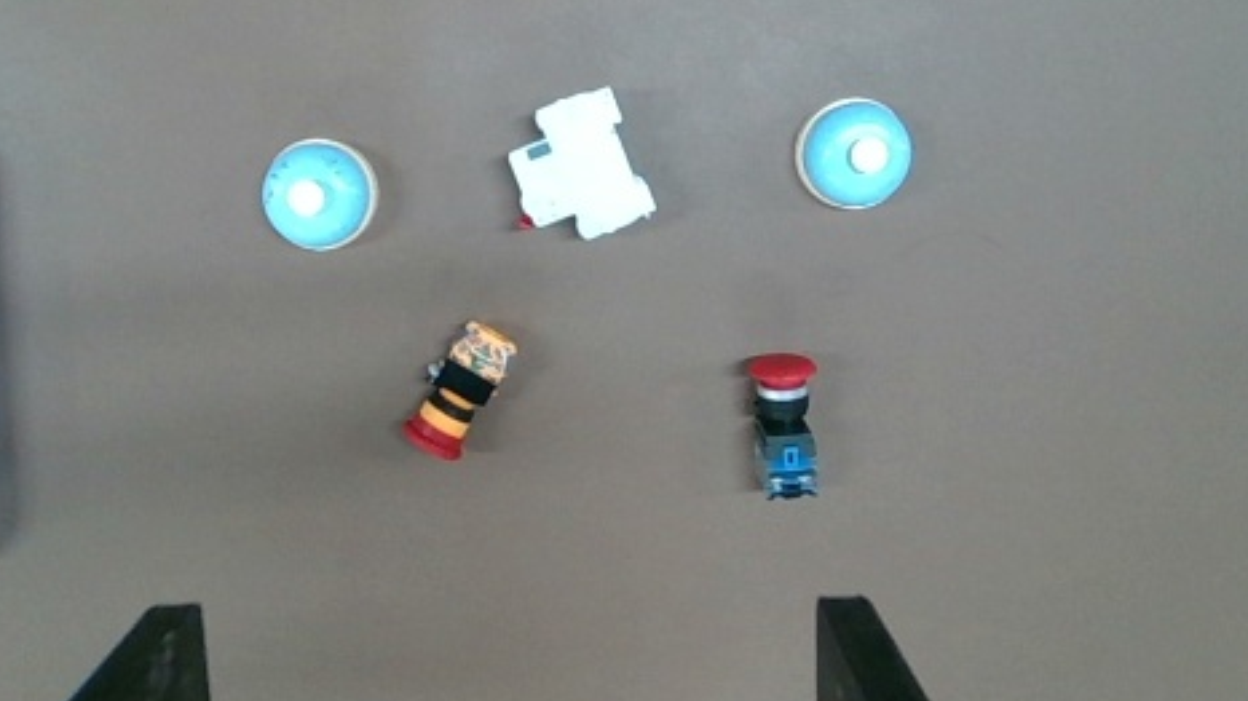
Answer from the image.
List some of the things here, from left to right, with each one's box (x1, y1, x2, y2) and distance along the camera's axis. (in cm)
1. blue round cup: [262, 139, 378, 252], 56.7 cm
2. small toy figurine: [404, 321, 517, 460], 58.9 cm
3. white plastic toy: [509, 88, 656, 241], 57.2 cm
4. small toy figurine: [747, 353, 817, 500], 58.5 cm

